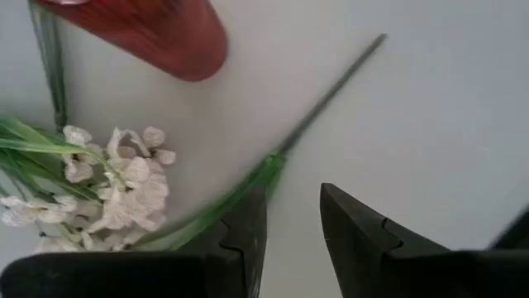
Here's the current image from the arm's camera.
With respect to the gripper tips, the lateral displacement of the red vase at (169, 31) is 2.1 inches to the left.
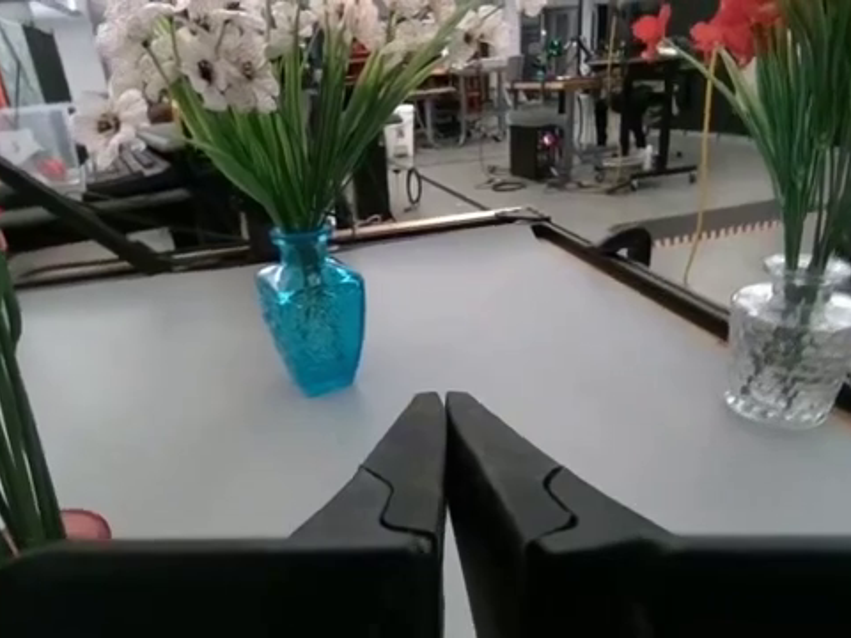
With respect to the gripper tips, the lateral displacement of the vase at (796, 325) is 9.4 inches to the right.
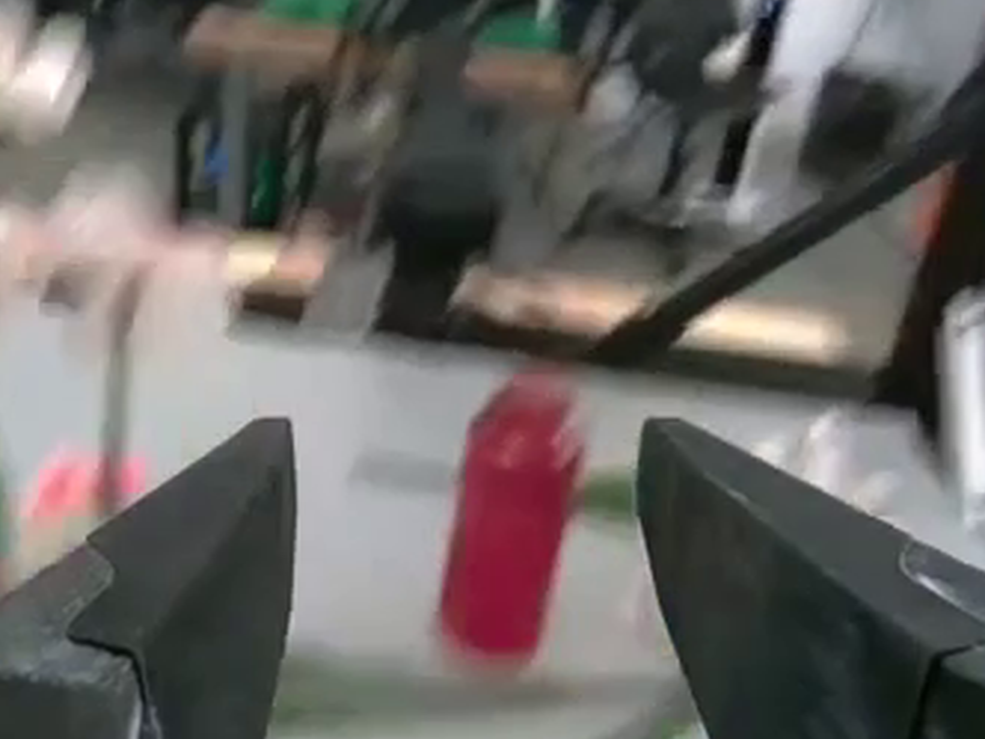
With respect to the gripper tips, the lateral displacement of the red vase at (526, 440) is 2.0 inches to the right.
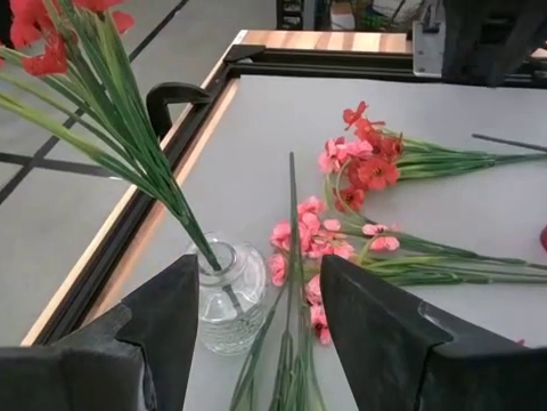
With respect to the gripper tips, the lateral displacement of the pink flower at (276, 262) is 1.5 inches to the right.
